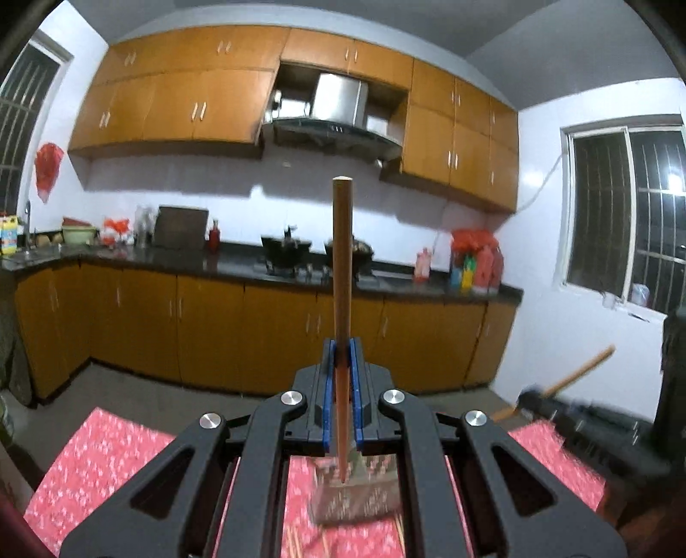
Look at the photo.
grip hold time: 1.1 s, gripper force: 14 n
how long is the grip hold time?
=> 1.1 s
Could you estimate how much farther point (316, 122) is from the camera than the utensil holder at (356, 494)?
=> about 3.5 ft
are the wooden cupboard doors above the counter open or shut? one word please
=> shut
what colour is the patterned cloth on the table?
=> it's pinkish red with a pale pattern.
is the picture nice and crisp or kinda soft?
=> it's kinda soft and a bit blurry, especially the gripper on the right.
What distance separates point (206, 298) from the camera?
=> about 4.1 ft
